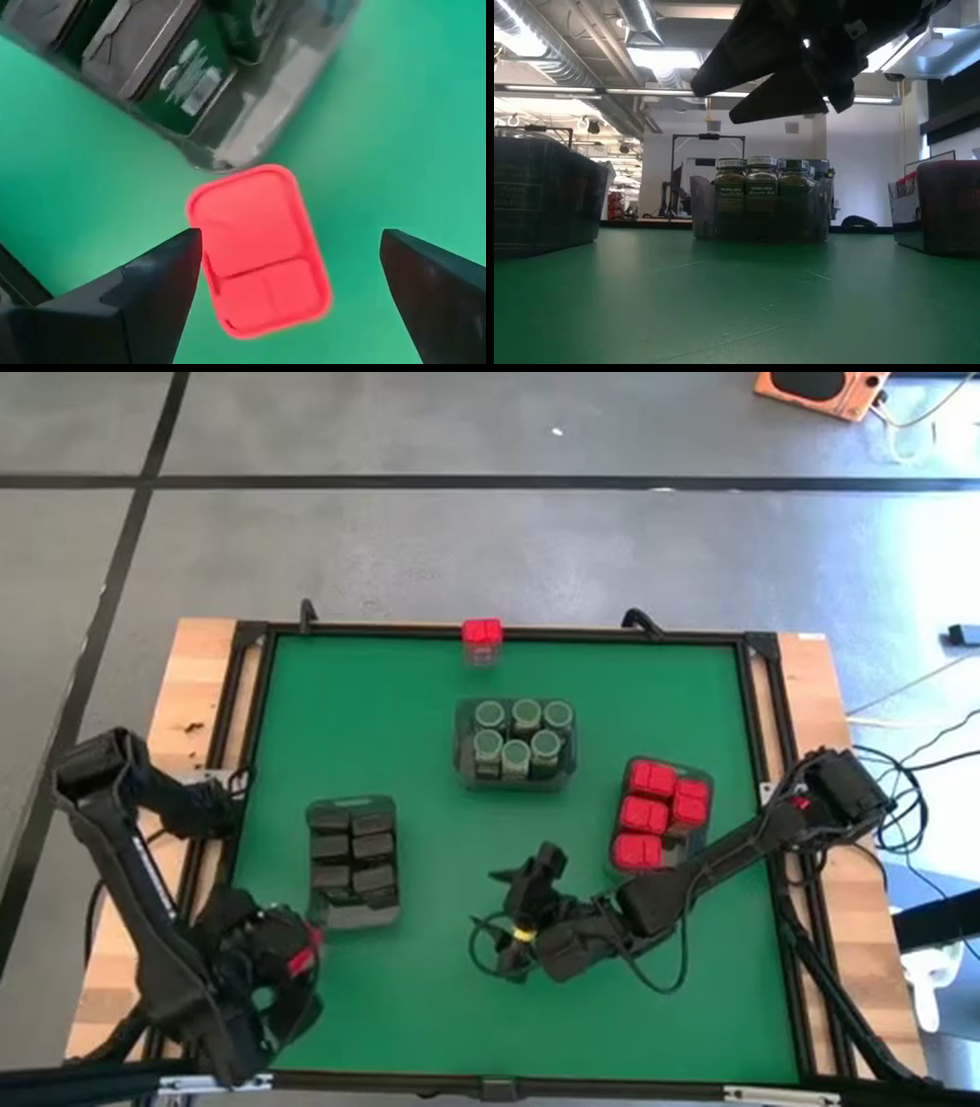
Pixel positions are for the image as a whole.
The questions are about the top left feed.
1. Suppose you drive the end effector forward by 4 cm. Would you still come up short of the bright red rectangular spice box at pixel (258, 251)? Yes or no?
No.
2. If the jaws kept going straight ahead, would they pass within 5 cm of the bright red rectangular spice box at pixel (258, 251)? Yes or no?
Yes.
